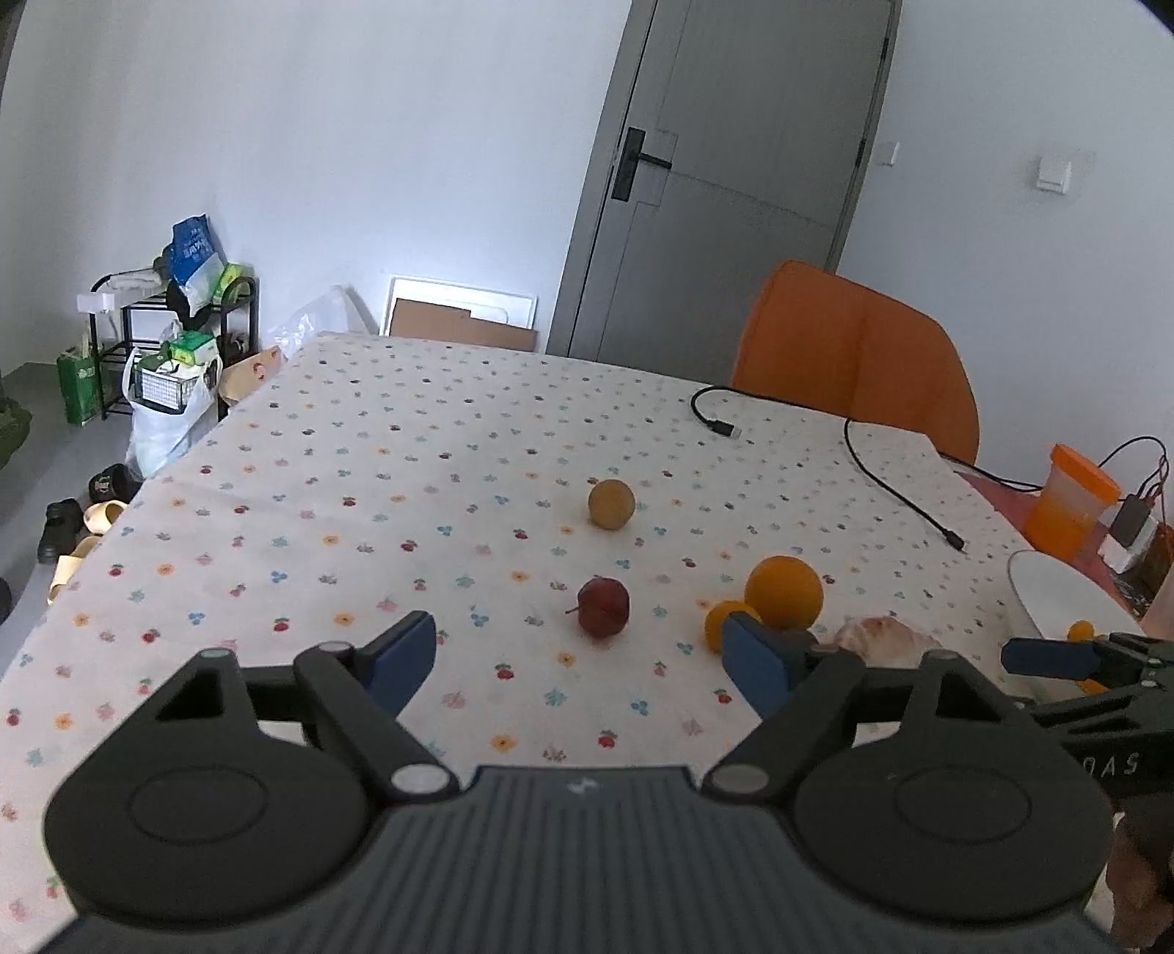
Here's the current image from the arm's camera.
> Sliding the yellowish fruit seen at (784, 588) straight sideways out of the frame, which way is the shorter trip, left or right?
right
> If the photo were rotated 180 degrees, which side would the yellowish fruit seen at (784, 588) end up on, right or left?
left
